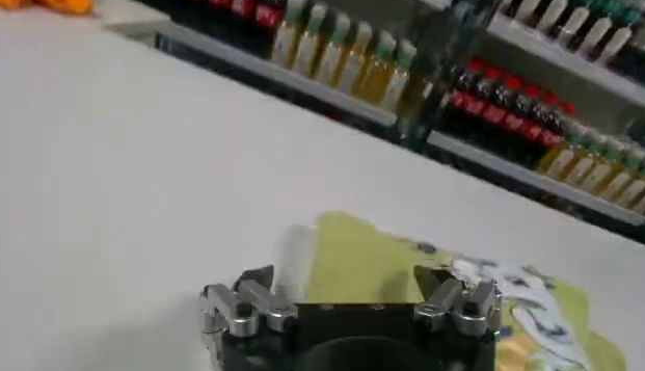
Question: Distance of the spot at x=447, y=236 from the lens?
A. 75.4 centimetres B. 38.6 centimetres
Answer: B

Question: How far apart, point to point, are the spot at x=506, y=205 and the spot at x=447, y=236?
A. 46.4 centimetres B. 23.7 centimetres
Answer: B

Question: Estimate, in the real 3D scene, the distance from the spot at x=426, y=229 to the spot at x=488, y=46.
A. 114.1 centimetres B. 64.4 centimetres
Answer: A

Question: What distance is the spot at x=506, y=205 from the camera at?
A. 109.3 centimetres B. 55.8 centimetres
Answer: B

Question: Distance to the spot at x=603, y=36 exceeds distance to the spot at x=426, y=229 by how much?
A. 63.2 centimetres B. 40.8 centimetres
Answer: A

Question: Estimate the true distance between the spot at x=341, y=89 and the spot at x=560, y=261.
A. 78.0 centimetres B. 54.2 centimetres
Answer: A

